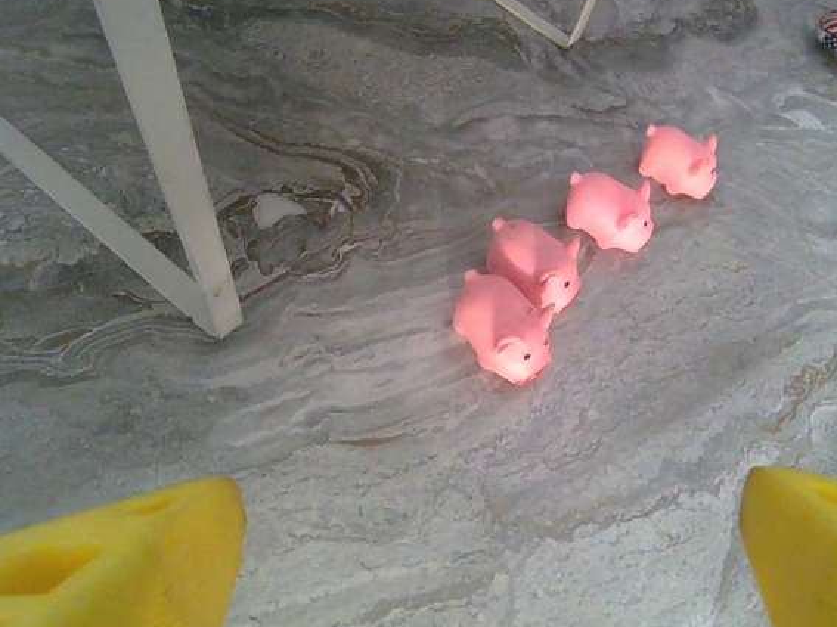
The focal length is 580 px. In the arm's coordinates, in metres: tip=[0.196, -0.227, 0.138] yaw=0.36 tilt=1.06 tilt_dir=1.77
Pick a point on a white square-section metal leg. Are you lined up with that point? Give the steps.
White square-section metal leg: at (164, 124)
Spot straight below the gripper: (389, 590)
Offset right in the image ≈ -0.074 m
Offset up in the image ≈ 0.081 m
Image right, in the arm's axes = (cos(yaw), sin(yaw)) = (cos(0.36), sin(0.36)) = (0.936, 0.352)
Image up, in the arm's axes = (-sin(yaw), cos(yaw)) = (-0.352, 0.936)
Move = offset right × image right + offset up × image up = -0.074 × (0.936, 0.352) + 0.081 × (-0.352, 0.936) = (-0.098, 0.050) m
Target = tip + move = (0.196, -0.227) + (-0.098, 0.050) = (0.098, -0.177) m
Length of the move = √((-0.098)² + 0.050²) = 0.110 m
Lined up (within 0.02 m)? 0.110 ≥ 0.02, so no
